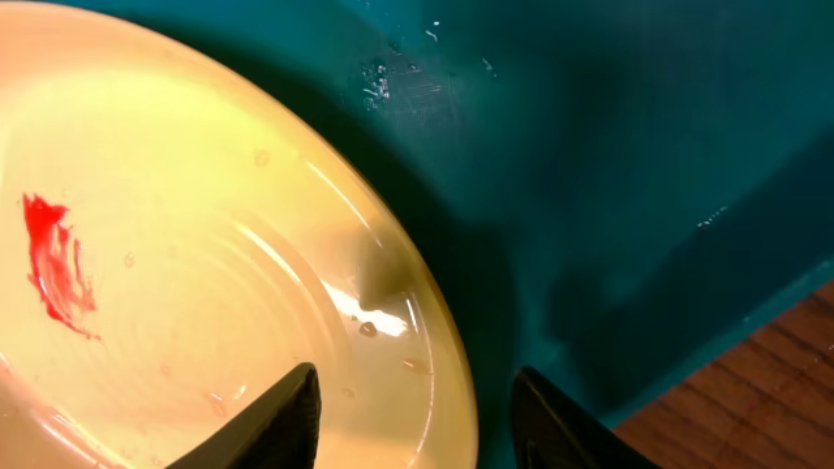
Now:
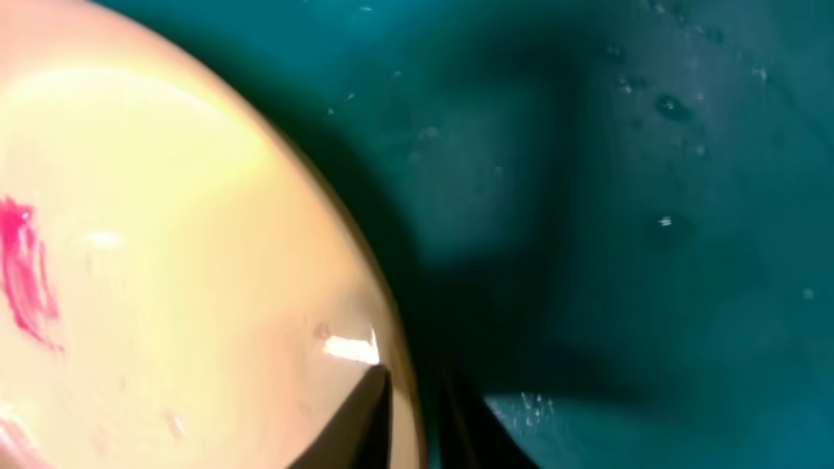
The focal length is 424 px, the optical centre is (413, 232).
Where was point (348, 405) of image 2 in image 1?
on the gripper
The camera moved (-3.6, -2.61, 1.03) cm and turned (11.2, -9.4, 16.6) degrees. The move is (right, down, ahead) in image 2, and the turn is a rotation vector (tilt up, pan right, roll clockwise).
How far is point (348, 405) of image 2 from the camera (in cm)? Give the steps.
In image 1: it moves with the camera, so can't triangulate
Estimated depth: about 7.2 cm
